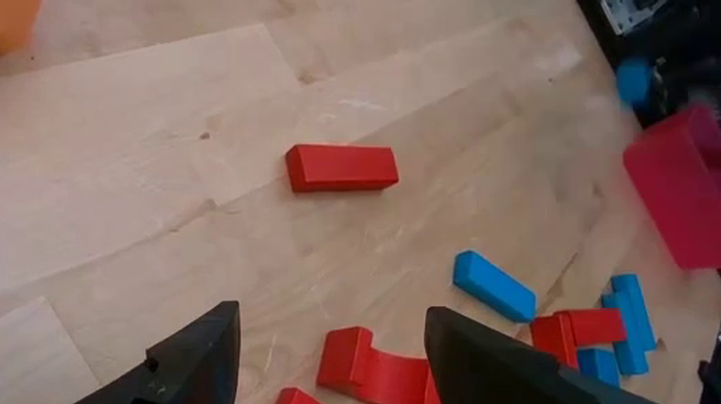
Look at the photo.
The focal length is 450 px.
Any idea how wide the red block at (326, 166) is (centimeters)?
From the image, the width of the red block at (326, 166) is estimated at 2.7 centimeters.
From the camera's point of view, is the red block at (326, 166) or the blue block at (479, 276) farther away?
Of the blue block at (479, 276) and the red block at (326, 166), the one farther from the camera is the blue block.
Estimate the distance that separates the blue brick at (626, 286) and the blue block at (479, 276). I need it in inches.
Between the blue brick at (626, 286) and the blue block at (479, 276), the distance is 8.9 inches.
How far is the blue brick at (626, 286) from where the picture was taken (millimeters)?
Looking through the camera, the blue brick at (626, 286) is about 432 millimeters away.
